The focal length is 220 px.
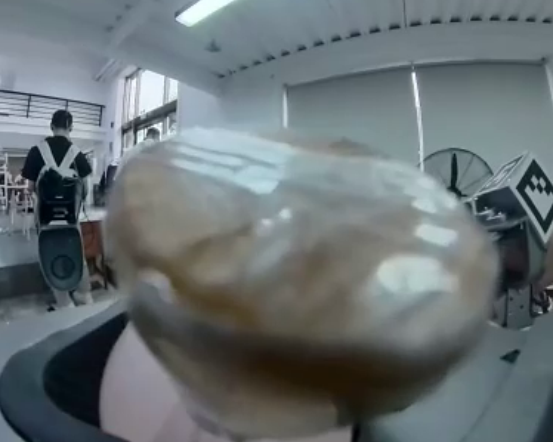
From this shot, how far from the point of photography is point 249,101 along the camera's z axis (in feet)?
10.406

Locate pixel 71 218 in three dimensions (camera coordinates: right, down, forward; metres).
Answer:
(-1.469, 0.033, 1.213)

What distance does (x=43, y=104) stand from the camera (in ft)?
11.975

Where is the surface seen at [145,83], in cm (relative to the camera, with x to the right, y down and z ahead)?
(-350.8, -372.6, 464.8)

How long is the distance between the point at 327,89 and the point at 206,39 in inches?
69.97

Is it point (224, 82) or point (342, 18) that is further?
point (224, 82)

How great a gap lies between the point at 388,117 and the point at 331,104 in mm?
767

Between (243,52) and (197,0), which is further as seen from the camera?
(243,52)

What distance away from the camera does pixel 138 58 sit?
195.6cm

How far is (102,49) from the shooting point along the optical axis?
5.129 ft

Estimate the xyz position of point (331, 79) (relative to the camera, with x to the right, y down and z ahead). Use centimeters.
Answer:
(83.7, -193.3, 271.6)

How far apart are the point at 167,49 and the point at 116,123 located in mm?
4557

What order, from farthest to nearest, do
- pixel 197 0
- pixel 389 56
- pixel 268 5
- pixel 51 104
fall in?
pixel 51 104
pixel 389 56
pixel 268 5
pixel 197 0

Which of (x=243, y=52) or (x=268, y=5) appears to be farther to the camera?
(x=243, y=52)

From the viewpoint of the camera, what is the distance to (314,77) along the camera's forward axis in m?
2.636

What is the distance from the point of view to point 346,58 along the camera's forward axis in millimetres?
2357

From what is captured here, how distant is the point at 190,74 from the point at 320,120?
2.075 meters

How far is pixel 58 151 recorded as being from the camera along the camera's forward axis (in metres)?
1.117

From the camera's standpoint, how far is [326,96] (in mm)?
2808

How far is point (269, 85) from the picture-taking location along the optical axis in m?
2.944

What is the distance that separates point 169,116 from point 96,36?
306.4 centimetres

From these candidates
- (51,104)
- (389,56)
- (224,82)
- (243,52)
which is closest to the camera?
(389,56)

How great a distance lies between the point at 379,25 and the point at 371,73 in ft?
2.030
